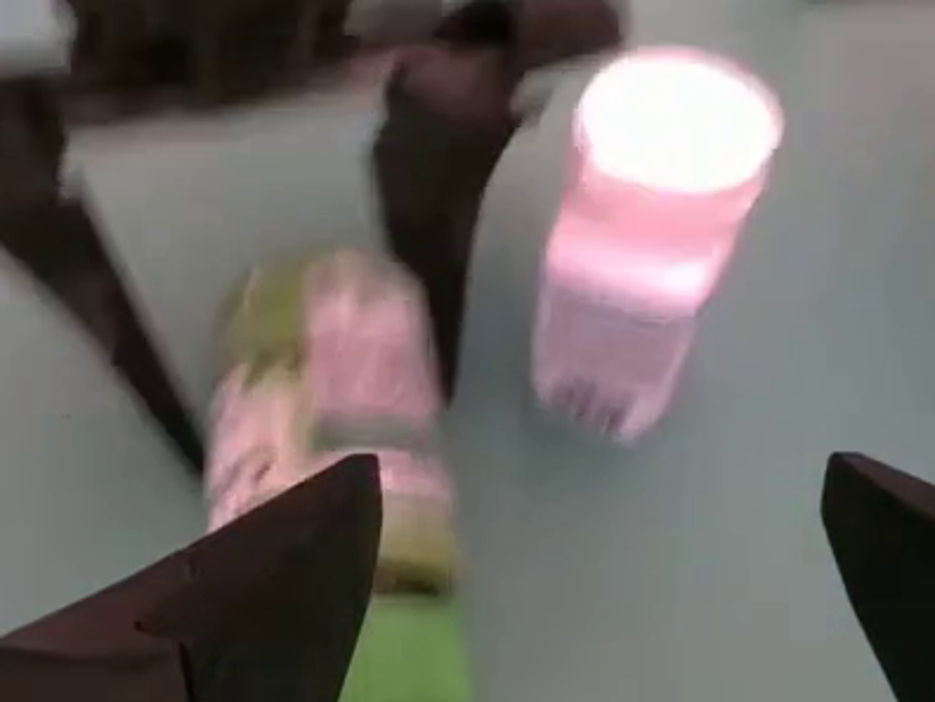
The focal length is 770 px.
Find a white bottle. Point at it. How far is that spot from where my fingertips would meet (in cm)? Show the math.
Where the fingertips would meet: pixel (600, 484), depth: about 10.9 cm
White bottle: pixel (678, 126), depth: about 14.6 cm
Forward = object depth - fingertip depth = 14.6 - 10.9 = 3.7 cm
Right of the fingertips: about 1.9 cm
Down from the fingertips: about -6.2 cm
Distance = sqrt(forward^2 + right^2 + down^2) = sqrt(3.7^2 + 1.9^2 + (-6.2)^2) = 7.5 cm
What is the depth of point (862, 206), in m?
0.263
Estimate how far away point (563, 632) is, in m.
0.171
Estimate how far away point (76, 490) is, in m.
0.183
